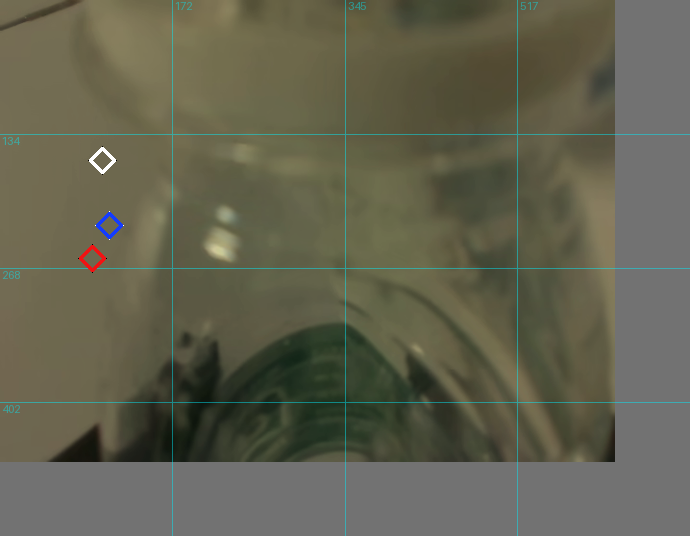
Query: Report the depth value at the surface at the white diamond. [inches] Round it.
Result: 8 in
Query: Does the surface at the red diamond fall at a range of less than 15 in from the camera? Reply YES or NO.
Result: YES
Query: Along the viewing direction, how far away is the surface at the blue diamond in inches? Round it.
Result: 7 in
